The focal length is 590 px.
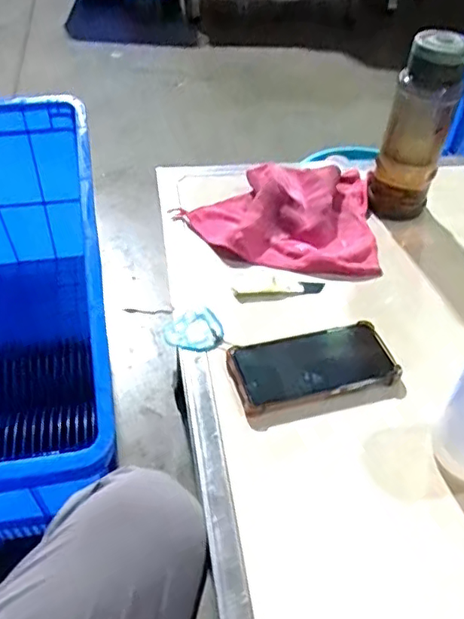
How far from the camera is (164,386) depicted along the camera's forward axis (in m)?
1.16

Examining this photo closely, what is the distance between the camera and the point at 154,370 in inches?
46.87

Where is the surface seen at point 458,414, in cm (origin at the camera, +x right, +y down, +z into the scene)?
(18.1, 8.3, 48.5)

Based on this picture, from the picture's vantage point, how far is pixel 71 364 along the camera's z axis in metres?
0.93

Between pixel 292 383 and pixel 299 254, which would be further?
pixel 299 254

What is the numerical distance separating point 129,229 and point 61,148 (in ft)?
1.71

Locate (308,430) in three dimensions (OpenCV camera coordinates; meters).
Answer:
(0.071, 0.111, 0.559)

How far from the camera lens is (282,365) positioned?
592 mm

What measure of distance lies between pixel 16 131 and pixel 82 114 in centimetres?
12.3

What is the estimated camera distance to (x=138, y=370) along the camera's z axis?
46.69 inches

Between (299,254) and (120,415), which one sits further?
(120,415)

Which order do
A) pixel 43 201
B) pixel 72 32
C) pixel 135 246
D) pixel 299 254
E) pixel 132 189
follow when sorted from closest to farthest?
1. pixel 299 254
2. pixel 43 201
3. pixel 135 246
4. pixel 132 189
5. pixel 72 32

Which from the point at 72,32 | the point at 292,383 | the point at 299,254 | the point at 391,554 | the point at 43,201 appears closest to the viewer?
the point at 391,554

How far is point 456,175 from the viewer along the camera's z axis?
87.5 centimetres

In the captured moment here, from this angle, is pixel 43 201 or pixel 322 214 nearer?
pixel 322 214

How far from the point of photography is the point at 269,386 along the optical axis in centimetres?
57.7

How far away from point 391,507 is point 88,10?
7.855 ft

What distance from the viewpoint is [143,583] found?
438 mm

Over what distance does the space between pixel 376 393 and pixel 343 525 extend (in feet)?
0.44

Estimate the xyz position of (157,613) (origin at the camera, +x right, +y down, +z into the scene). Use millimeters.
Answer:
(-54, 219, 440)

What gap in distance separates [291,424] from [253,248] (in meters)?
0.24

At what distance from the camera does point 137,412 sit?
1117 millimetres

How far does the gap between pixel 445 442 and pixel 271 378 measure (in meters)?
0.17
